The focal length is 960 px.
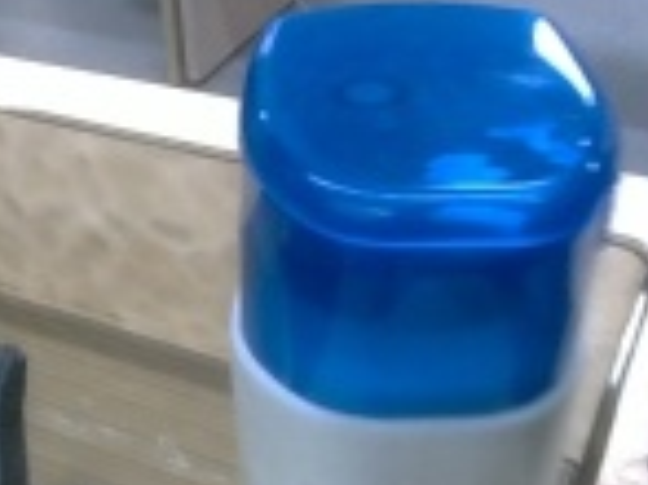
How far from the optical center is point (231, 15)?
5.623ft

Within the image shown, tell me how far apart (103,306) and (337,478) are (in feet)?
0.808

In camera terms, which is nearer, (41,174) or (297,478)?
(297,478)

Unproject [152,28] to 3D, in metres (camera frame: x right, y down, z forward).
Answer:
(-0.347, -0.423, 1.944)

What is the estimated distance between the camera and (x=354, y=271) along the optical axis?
7.4 centimetres

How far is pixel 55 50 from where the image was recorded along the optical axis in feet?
6.126

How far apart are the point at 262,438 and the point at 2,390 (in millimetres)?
25

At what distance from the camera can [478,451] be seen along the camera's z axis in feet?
0.268

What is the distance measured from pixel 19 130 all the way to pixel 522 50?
0.228 metres

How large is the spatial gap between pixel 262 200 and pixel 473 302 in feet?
0.063

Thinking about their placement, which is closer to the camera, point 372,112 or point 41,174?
point 372,112

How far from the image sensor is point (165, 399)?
0.293 m

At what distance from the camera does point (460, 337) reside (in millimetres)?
76

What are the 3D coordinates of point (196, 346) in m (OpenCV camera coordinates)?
(-0.042, 0.034, 0.311)

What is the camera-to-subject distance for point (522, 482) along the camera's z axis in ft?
0.284

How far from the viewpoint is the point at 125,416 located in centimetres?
28.6

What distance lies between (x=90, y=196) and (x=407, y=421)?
0.231 m

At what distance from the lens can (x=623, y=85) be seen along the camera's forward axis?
5.899ft

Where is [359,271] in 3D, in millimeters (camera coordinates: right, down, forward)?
(3, 2, 74)

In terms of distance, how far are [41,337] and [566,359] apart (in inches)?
10.25

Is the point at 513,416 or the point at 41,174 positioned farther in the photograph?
the point at 41,174
